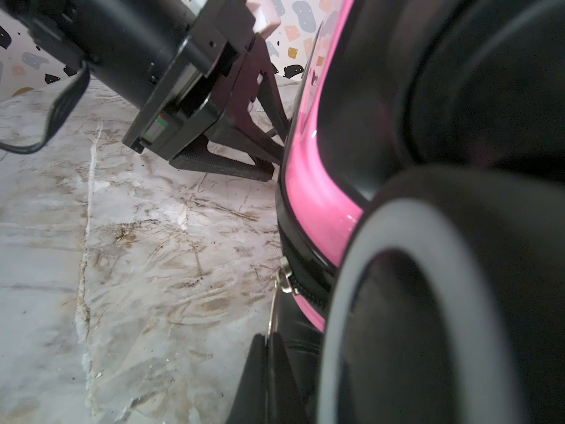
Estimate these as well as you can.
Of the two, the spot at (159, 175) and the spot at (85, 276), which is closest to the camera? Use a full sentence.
Of the spot at (159, 175) and the spot at (85, 276), nearest the camera position is the spot at (85, 276).
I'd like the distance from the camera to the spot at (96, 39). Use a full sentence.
The spot at (96, 39) has a depth from the camera of 9.7 cm.
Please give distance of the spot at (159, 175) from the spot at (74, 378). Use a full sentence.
The actual distance between the spot at (159, 175) and the spot at (74, 378) is close to 20.0 cm.
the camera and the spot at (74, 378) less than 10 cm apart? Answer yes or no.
No
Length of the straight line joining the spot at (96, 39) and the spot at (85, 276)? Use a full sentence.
A string stretched from the spot at (96, 39) to the spot at (85, 276) would measure 18.5 cm.
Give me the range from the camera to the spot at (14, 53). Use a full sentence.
The spot at (14, 53) appears at a camera distance of 38.3 cm.
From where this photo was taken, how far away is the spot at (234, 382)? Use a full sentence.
In camera coordinates, the spot at (234, 382) has a depth of 17.1 cm.
